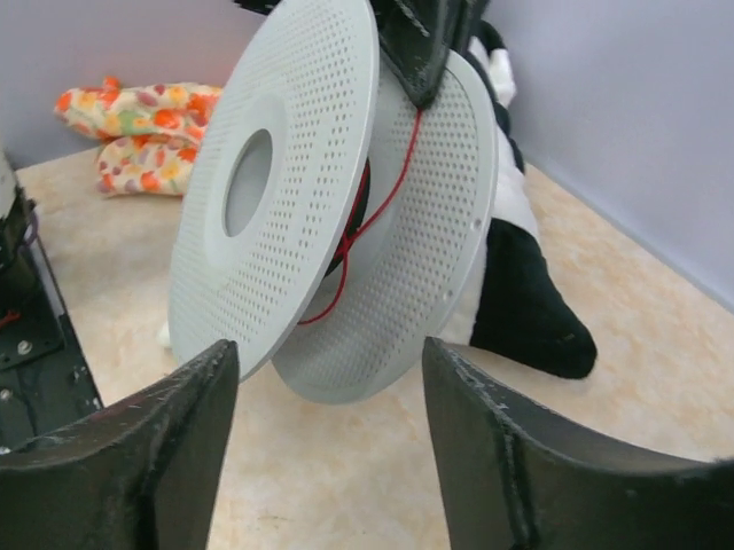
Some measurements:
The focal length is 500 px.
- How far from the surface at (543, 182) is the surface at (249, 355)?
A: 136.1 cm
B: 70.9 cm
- B: 70.9 cm
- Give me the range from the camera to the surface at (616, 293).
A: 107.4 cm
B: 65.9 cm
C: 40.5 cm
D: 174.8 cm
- B: 65.9 cm
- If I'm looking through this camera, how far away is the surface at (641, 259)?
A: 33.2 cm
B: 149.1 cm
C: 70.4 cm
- C: 70.4 cm
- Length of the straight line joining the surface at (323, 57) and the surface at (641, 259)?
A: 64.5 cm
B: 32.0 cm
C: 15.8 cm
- A: 64.5 cm
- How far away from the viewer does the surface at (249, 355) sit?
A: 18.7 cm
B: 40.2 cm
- A: 18.7 cm
